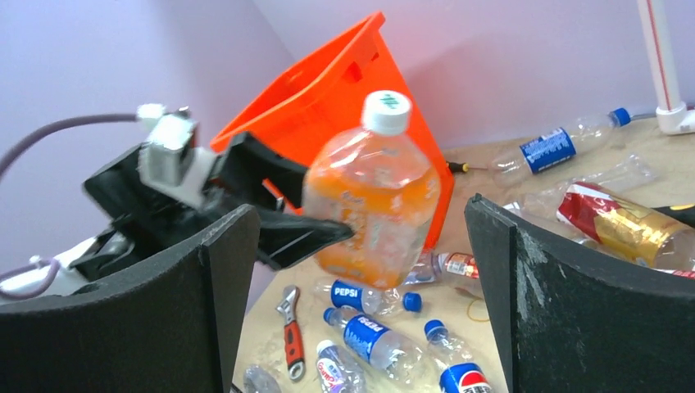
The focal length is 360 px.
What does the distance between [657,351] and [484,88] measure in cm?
68.2

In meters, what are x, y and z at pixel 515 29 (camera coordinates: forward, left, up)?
(0.583, -0.268, 0.285)

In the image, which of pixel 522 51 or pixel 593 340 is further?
pixel 522 51

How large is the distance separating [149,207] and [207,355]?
9.66 inches

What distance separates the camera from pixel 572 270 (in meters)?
0.071

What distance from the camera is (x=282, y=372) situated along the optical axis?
0.617 metres

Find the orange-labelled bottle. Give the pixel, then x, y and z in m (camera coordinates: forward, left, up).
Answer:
[373, 213], at (0.284, -0.016, -0.010)

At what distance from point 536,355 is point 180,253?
3.77 inches

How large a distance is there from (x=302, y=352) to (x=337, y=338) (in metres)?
0.072

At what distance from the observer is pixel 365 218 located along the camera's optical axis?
28.7 cm

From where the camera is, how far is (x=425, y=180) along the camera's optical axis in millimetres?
283

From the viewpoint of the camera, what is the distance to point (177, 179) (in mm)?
287

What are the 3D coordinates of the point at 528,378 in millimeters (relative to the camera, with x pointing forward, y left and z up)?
(99, -49, -50)

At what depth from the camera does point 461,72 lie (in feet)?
2.202

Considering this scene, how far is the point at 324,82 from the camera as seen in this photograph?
46.8cm

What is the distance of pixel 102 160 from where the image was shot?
2.241 feet

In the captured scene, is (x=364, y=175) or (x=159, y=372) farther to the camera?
(x=364, y=175)

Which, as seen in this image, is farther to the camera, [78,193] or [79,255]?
[78,193]
